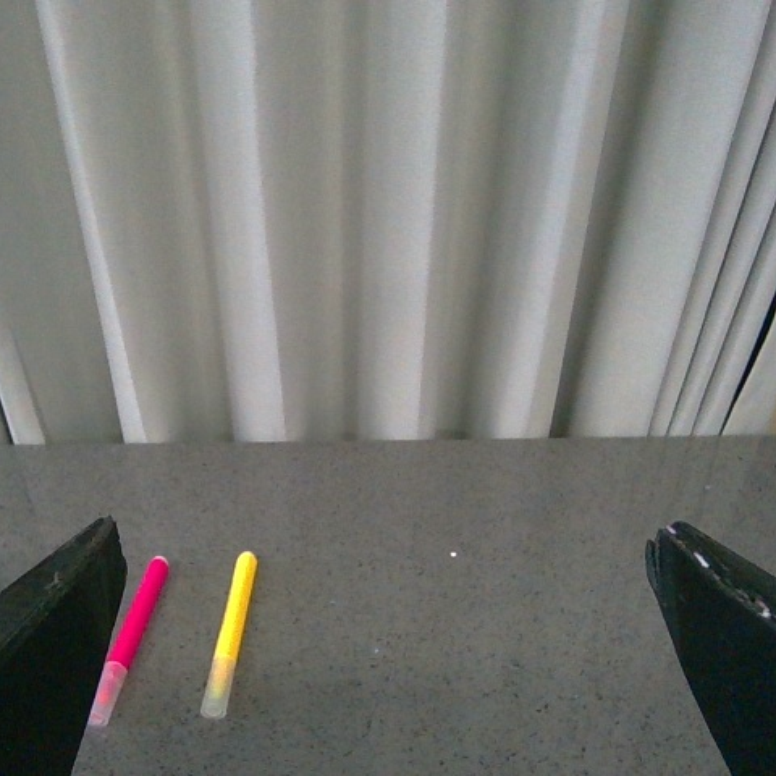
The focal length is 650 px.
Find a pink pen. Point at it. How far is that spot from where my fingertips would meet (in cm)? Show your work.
Where the fingertips would meet: pixel (375, 540), depth ≈ 10.0 cm
Pink pen: pixel (120, 658), depth ≈ 41.5 cm
Forward = object depth − fingertip depth = 41.5 − 10.0 = 31.5 cm
Right of the fingertips ≈ -14.0 cm
Down from the fingertips ≈ 14.8 cm
Straight-line distance = √(forward² + right² + down²) = √(31.5² + (-14.0)² + 14.8²) = 37.5 cm
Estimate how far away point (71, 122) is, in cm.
49.2
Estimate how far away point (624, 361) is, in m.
0.612
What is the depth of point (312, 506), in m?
0.568
